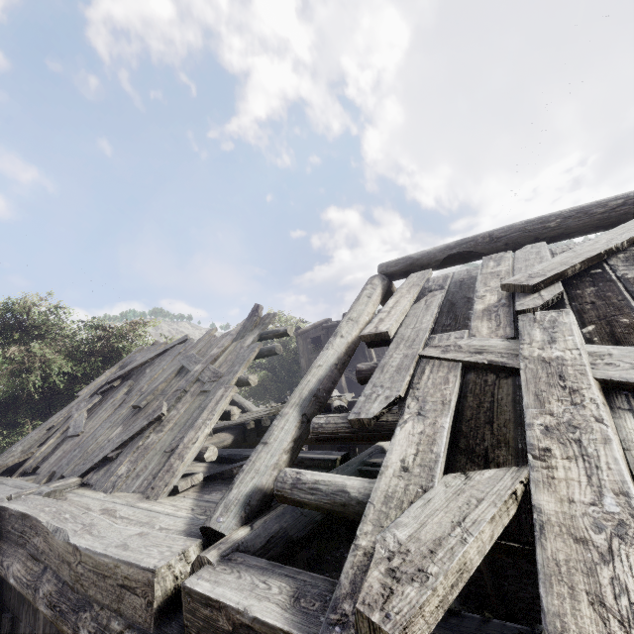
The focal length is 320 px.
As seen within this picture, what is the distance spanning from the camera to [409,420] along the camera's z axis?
2273mm

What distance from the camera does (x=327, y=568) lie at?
33.8 feet

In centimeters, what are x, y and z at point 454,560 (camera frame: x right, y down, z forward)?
(51, 90, 118)

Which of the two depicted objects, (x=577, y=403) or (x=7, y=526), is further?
(x=7, y=526)

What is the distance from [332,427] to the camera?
268cm

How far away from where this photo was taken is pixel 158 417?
583 centimetres

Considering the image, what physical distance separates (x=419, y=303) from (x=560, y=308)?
160 cm

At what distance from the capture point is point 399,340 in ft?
11.3

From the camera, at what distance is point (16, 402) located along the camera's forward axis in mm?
13336

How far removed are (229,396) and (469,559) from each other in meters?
4.59

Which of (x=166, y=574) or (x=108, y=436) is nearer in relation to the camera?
(x=166, y=574)

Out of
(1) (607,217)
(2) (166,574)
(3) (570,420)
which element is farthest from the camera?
(1) (607,217)

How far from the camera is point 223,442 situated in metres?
8.02

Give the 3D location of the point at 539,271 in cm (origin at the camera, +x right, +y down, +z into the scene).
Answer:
(228, -46, 325)

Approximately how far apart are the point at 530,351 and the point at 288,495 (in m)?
2.02

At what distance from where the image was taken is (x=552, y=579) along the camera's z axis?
3.97ft

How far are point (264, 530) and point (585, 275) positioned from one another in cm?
383

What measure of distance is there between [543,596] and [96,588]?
3412 mm

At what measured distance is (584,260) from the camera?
10.3ft

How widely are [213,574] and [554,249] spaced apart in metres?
4.95

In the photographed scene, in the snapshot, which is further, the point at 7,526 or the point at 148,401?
the point at 148,401

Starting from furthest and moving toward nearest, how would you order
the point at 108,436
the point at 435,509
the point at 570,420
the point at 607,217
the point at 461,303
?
1. the point at 108,436
2. the point at 607,217
3. the point at 461,303
4. the point at 570,420
5. the point at 435,509

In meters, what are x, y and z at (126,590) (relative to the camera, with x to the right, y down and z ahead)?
(-1.49, 2.13, 2.47)
